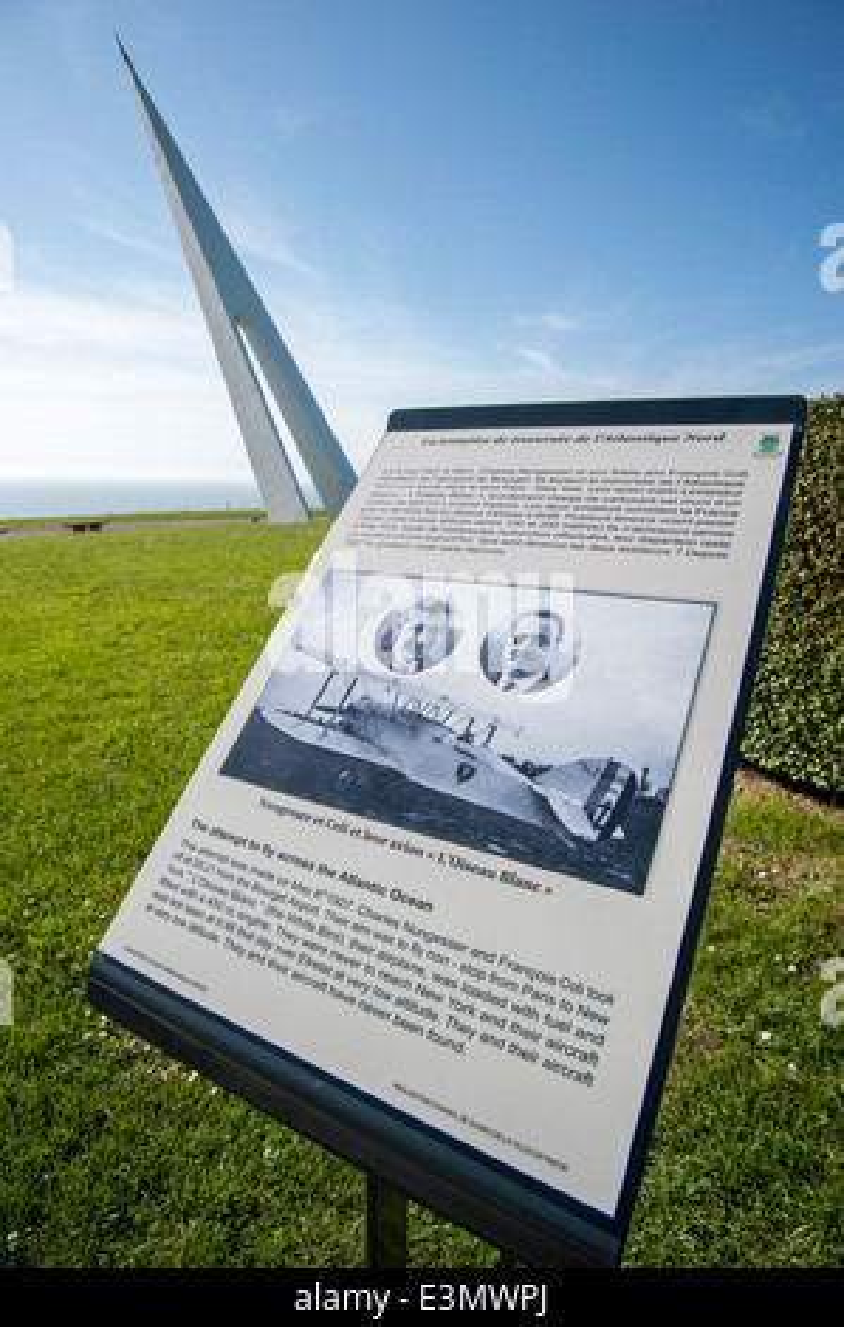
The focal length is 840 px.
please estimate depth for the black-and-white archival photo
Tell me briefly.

I'd estimate 782 millimetres.

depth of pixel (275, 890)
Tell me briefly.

It's roughly 786 millimetres from the lens.

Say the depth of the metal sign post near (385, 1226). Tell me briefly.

I'd estimate 818 millimetres.

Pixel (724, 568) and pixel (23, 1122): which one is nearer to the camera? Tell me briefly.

Pretty sure it's pixel (724, 568).

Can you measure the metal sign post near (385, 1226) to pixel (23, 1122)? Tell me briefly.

Best guess: 670 millimetres.

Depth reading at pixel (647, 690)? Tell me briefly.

It's 727 millimetres away.

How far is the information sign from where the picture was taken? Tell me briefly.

738 millimetres, roughly.

